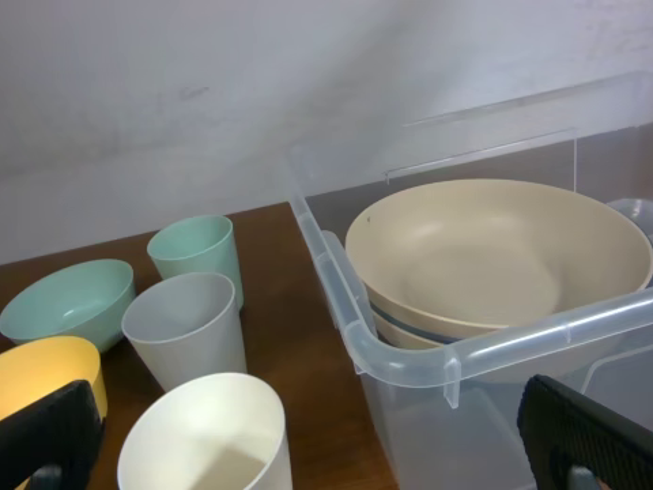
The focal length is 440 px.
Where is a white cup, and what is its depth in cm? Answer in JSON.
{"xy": [181, 319], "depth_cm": 33.2}
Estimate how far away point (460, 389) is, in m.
0.17
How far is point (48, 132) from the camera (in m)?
0.55
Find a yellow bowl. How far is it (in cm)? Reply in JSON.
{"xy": [42, 365], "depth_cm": 34.0}
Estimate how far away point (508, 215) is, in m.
0.39
